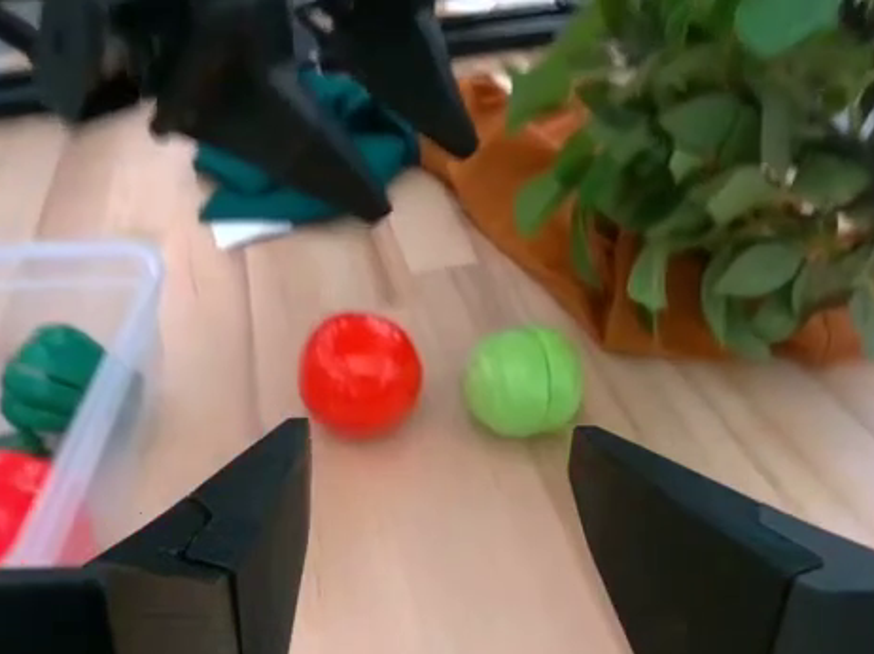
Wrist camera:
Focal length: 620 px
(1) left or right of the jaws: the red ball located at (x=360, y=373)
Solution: Left
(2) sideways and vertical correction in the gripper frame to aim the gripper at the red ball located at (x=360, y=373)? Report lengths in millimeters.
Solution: Left: 18 millimeters, down: 44 millimeters
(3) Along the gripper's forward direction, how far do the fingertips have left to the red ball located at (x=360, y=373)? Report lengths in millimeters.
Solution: 136 millimeters
